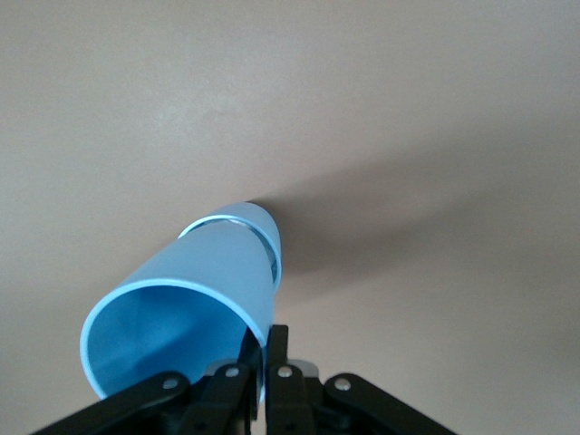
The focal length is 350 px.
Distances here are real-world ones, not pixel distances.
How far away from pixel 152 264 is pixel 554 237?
372mm

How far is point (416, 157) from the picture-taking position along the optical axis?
12.91 inches

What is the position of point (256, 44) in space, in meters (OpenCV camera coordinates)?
(-0.031, -0.154, 0.309)

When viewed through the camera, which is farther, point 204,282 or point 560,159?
point 560,159

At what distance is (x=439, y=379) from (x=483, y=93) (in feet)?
0.979

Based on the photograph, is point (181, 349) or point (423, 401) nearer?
point (181, 349)

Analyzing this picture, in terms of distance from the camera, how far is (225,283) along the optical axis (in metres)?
0.138

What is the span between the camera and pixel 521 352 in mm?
373

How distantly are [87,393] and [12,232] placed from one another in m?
0.201

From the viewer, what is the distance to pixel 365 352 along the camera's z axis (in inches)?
14.91

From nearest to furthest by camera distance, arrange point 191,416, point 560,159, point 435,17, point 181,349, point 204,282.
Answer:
point 191,416
point 204,282
point 181,349
point 435,17
point 560,159

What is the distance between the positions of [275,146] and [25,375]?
38.8 centimetres

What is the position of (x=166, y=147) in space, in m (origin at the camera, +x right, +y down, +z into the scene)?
(-0.120, -0.068, 0.333)

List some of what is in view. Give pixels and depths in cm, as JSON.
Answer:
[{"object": "light-blue cup", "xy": [181, 308], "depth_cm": 20.5}]

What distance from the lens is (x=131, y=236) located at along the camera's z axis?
356 millimetres

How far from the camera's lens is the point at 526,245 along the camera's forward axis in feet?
1.131

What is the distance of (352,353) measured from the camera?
1.245 ft

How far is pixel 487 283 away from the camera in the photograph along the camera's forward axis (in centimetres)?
35.5
